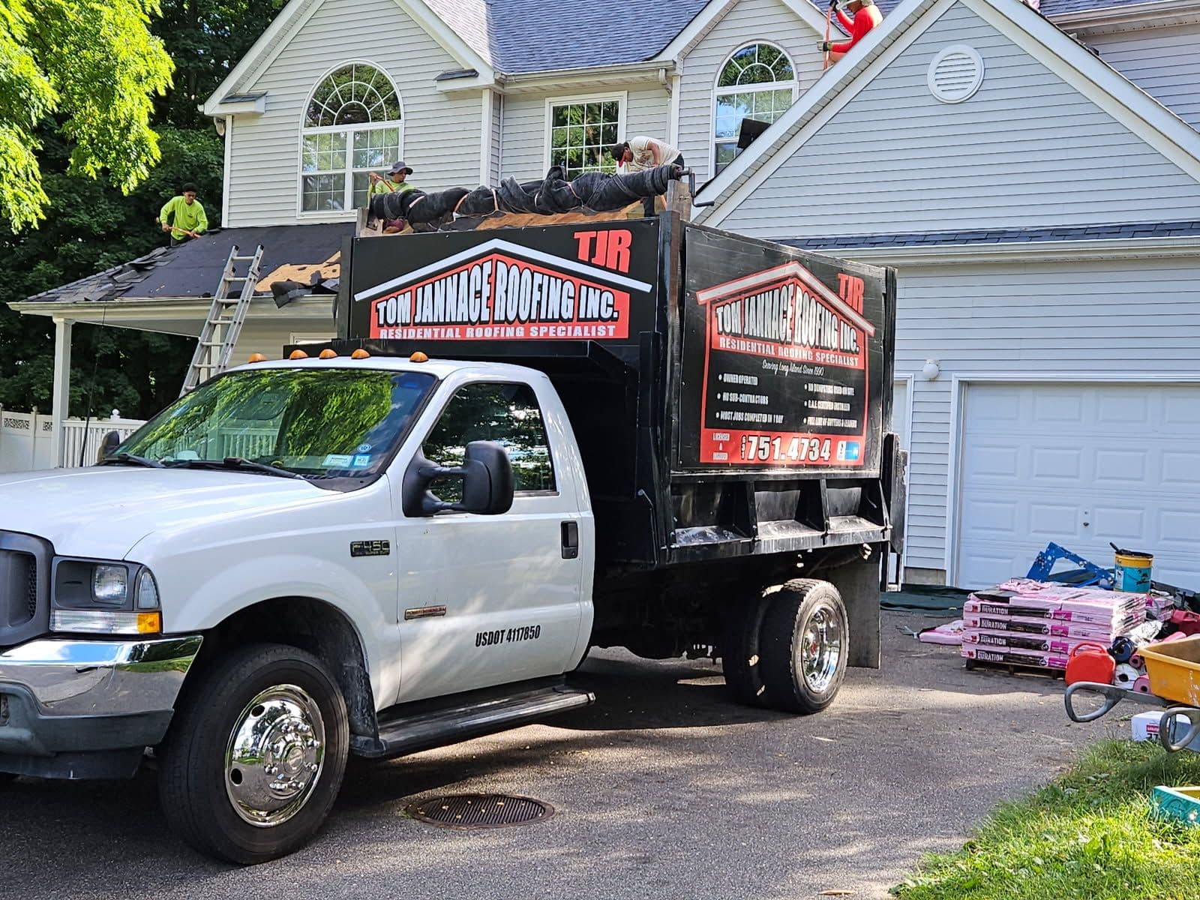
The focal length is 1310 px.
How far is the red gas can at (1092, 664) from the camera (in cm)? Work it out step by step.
Edges: (1066, 664), (1115, 664)
Physical size ≈ 29.3 cm
Size in pixels = 1115 - 1066 = 49 px
Depth = focal length · physical size / size in pixels = 1310 · 29.3 / 49 = 783.3 cm
